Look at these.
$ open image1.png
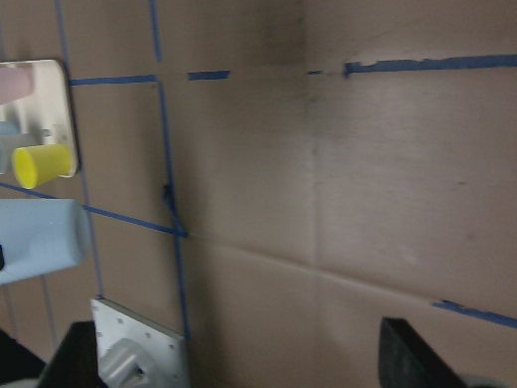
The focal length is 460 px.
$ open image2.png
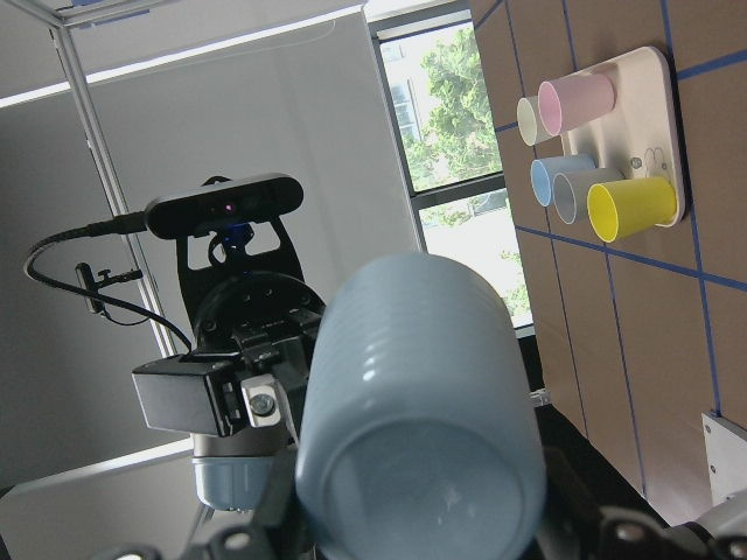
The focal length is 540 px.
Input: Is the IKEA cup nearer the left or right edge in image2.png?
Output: Right.
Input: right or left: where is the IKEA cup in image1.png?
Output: Left.
